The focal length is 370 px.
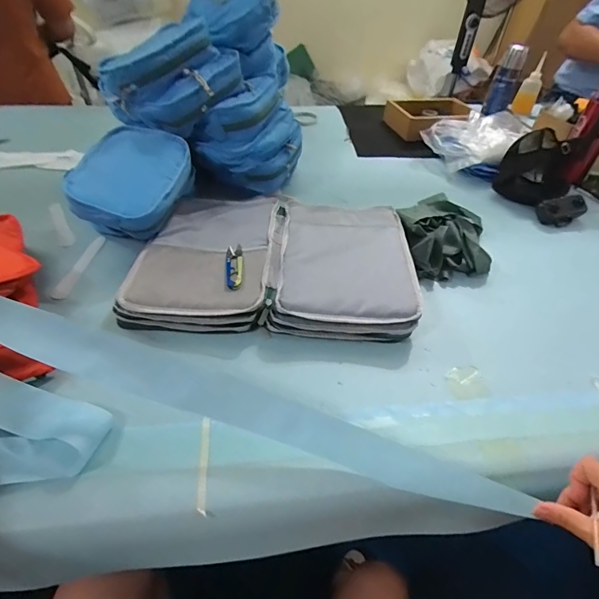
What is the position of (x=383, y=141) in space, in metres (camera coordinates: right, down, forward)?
(0.255, -0.481, 1.126)

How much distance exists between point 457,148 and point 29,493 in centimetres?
104.0

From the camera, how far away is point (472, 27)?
1.556 m

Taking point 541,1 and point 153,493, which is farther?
point 541,1

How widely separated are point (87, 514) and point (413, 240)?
0.632 metres

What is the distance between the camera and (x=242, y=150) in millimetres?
731

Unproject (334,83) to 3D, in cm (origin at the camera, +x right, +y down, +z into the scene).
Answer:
(19.6, -121.3, 208.2)

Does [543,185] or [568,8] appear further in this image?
[568,8]

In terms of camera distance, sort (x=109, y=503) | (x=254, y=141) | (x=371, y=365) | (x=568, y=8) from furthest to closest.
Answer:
1. (x=568, y=8)
2. (x=254, y=141)
3. (x=371, y=365)
4. (x=109, y=503)

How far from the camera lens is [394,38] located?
6.718ft

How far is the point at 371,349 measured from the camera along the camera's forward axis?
0.562m

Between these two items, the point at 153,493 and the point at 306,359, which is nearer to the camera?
the point at 153,493

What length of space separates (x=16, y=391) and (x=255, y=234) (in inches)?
17.25

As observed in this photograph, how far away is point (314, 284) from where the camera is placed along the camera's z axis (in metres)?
0.608

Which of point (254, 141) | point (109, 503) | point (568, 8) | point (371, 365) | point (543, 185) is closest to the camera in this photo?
point (109, 503)

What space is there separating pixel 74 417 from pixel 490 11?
2.022 m

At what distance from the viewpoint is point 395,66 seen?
2136 mm

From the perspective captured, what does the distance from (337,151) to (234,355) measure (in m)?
0.694

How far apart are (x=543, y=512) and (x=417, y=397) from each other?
179 mm

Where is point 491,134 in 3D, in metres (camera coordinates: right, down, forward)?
(0.470, -0.405, 0.909)

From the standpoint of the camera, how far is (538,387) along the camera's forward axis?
20.63 inches

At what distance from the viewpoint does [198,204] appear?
724 mm

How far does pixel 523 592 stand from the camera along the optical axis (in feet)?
2.344
